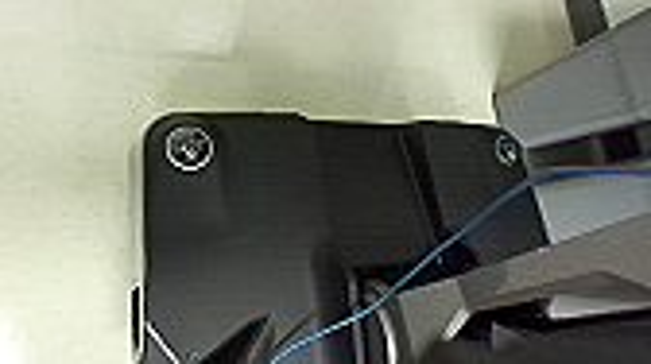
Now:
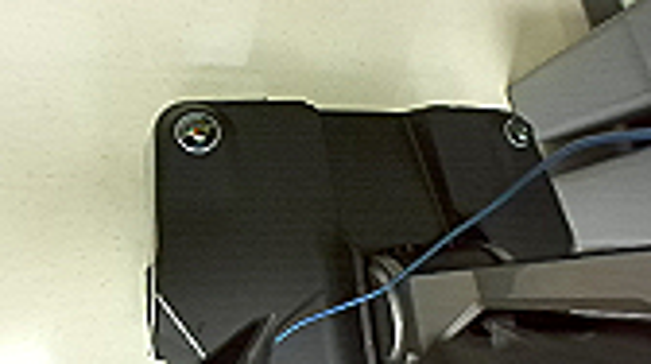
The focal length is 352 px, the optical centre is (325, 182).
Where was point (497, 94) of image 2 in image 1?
[483, 102]
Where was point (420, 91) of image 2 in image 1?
[409, 95]
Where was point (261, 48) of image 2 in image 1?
[250, 45]
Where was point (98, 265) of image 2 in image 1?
[75, 272]
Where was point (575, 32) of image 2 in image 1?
[559, 42]
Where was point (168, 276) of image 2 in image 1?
[157, 303]
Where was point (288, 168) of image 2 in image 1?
[282, 186]
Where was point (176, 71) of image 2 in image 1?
[159, 67]
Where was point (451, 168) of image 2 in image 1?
[442, 185]
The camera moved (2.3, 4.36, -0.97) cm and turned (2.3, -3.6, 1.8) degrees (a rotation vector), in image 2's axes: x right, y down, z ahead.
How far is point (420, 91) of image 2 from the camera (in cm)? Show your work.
Same point in image 1: (409, 95)
Lens distortion: small
Corrected for the turn = (409, 95) rotated by (-2.3, 3.6, -1.8) degrees = (429, 106)
Disparity in y = 106 - 91 = 15 px
Pixels from centre = 106 - 182 = -76 px
Depth = (focal length * move down - pixels from centre * move ahead) / disparity = (352 * 4.36 - (-76) * (-0.97)) / 15 = (1534.72 - 73.72) / 15 = 1461 / 15 = 97.4 cm
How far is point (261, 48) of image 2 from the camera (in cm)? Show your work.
Same point in image 1: (250, 45)
Lens distortion: small
Corrected for the turn = (250, 45) rotated by (-2.3, 3.6, -1.8) degrees = (270, 65)
Disparity in y = 65 - 48 = 17 px
Pixels from centre = 65 - 182 = -117 px
Depth = (focal length * move down - pixels from centre * move ahead) / disparity = (352 * 4.36 - (-117) * (-0.97)) / 17 = (1534.72 - 113.49) / 17 = 1421.23 / 17 = 83.6 cm
